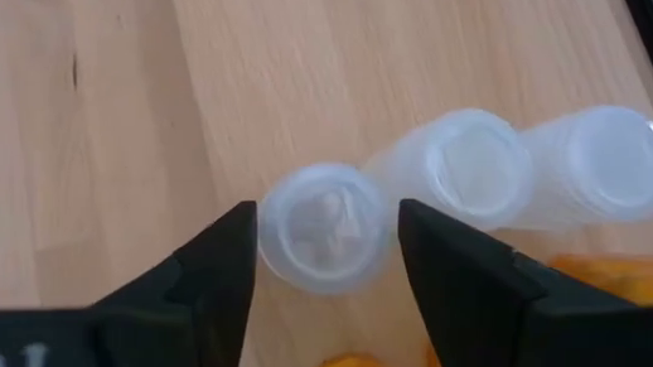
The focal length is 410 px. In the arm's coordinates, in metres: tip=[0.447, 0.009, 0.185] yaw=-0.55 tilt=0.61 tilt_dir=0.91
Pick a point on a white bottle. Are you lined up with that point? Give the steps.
White bottle: at (327, 227)
Going straight down, the gripper lands at: (323, 225)
Error right in the picture: about 0.001 m
Error up in the picture: about 0.000 m
Picture right, in the arm's axes = (cos(yaw), sin(yaw)) = (cos(-0.55), sin(-0.55)) = (0.853, -0.523)
Picture up, in the arm's axes = (-sin(yaw), cos(yaw)) = (0.523, 0.853)
Move = error right * picture right + error up * picture up = 0.001 * (0.853, -0.523) + 0.000 * (0.523, 0.853) = (0.001, -0.001) m
New position = tip + move = (0.447, 0.009) + (0.001, -0.001) = (0.448, 0.008) m
Length of the move = sqrt(0.001^2 + (-0.001)^2) = 0.001 m
Lined up (within 0.02 m)? 0.001 < 0.02, so yes
